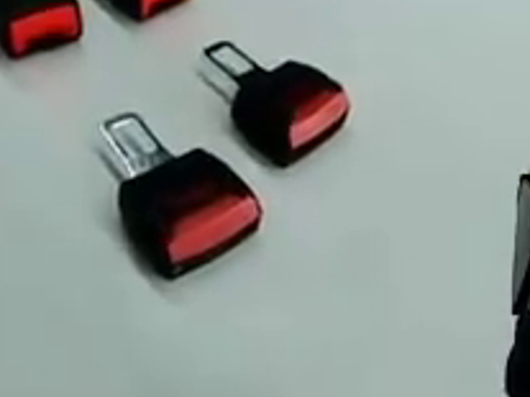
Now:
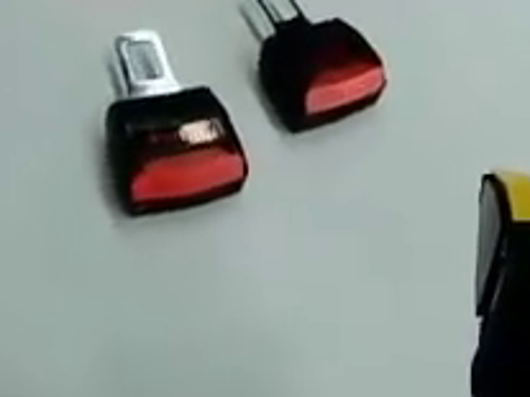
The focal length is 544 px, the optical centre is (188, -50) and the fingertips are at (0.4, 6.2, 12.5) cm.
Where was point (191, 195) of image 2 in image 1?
[218, 245]
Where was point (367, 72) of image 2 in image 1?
[331, 100]
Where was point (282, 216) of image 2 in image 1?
[299, 242]
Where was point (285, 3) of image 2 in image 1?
[238, 59]
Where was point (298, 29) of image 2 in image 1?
[257, 78]
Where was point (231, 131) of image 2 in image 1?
[238, 180]
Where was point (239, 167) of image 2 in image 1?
[254, 209]
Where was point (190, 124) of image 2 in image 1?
[200, 183]
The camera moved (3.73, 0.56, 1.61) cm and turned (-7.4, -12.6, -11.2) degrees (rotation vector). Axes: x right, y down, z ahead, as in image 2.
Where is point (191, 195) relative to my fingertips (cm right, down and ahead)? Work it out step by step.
Match in image 1: (218, 245)
Lens distortion: large, but it mostly cancels out here
Corrected for the turn = (218, 245) rotated by (7.4, 12.6, 11.2) degrees = (285, 177)
Shift in x = 285 − 191 = 94 px
Pixels from centre = 285 − 188 = 97 px
Depth = (focal length × move right − pixels from centre × move ahead) / shift = (544 × 3.73 − 97 × 1.61) / 94 = (2029.12 − 156.17) / 94 = 1872.95 / 94 = 19.9 cm
Right of the camera ≈ 0.1 cm
Down from the camera ≈ 9.7 cm
Offset = (right, down, depth) − fingertips = (0.1, 9.7, 19.9) − (0.4, 6.2, 12.5) = (-0.3, 3.5, 7.4) cm
If I closed now, would that point be between the fingertips? no
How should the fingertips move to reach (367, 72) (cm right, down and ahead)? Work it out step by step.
Match in image 1: (331, 100)
Lens distortion: large, but it mostly cancels out here
Corrected for the turn = (331, 100) rotated by (7.4, 12.6, 11.2) degrees = (434, 73)
Shift in x = 434 − 367 = 67 px
Pixels from centre = 434 − 188 = 246 px
Depth = (focal length × move right − pixels from centre × move ahead) / shift = (544 × 3.73 − 246 × 1.61) / 67 = (2029.12 − 396.06) / 67 = 1633.06 / 67 = 24.4 cm
Right of the camera ≈ 8.4 cm
Down from the camera ≈ 5.8 cm
Offset = (right, down, depth) − fingertips = (8.4, 5.8, 24.4) − (0.4, 6.2, 12.5) = (8.0, -0.4, 11.9) cm
If I closed now, would that point be between the fingertips? no
